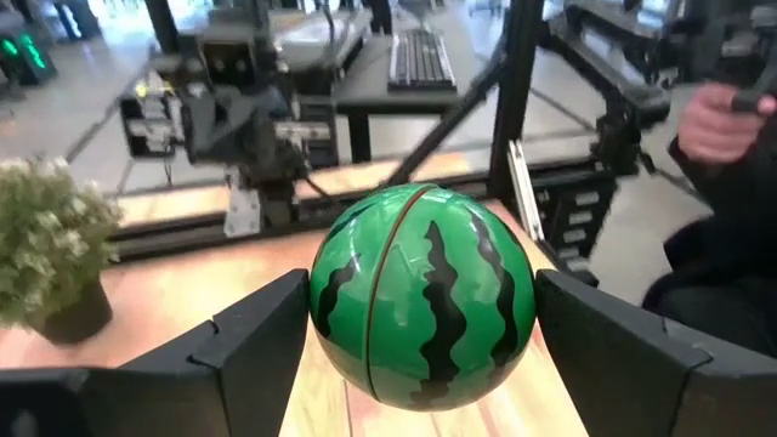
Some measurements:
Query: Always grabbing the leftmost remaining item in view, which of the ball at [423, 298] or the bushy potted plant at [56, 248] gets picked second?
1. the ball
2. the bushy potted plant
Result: 1. the ball
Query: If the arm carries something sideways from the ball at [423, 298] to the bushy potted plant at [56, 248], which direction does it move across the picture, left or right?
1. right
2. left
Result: 2. left
